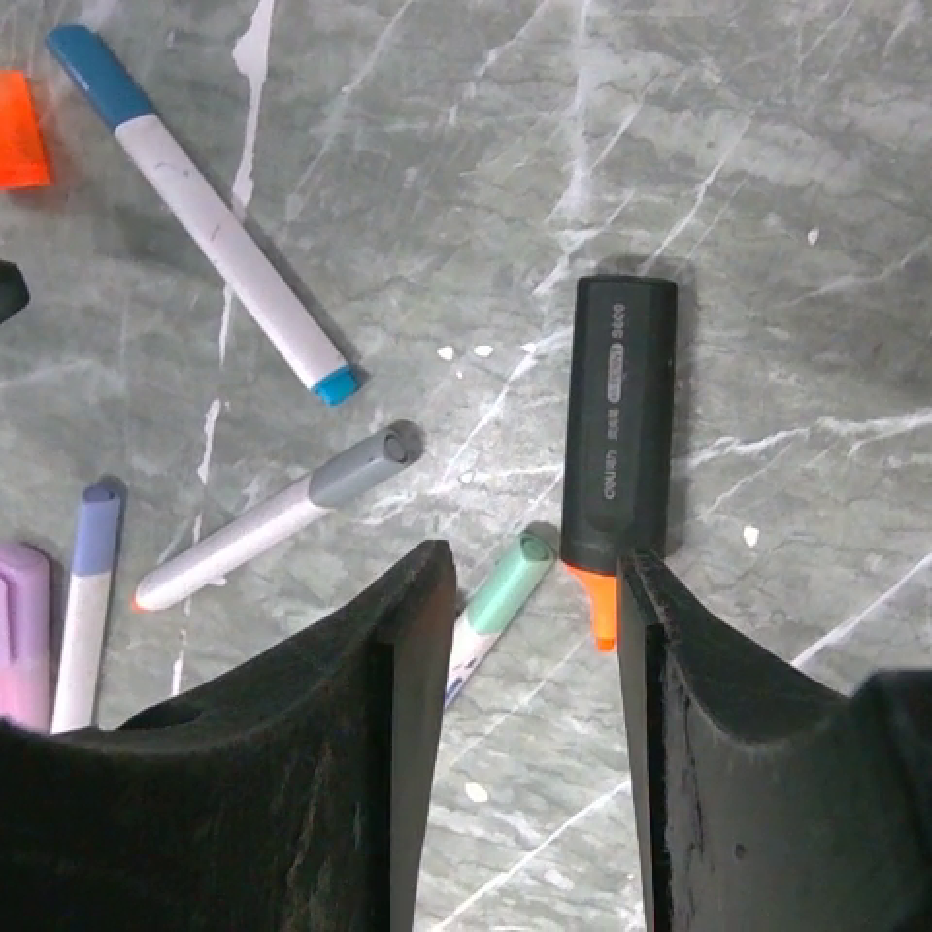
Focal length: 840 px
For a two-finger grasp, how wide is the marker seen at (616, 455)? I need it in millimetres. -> 26 millimetres or so.
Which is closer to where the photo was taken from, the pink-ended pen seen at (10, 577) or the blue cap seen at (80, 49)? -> The blue cap.
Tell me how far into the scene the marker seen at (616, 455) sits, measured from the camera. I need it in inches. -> About 8.0 inches.
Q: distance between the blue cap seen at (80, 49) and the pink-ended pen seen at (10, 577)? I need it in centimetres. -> Straight line: 17.8 centimetres.
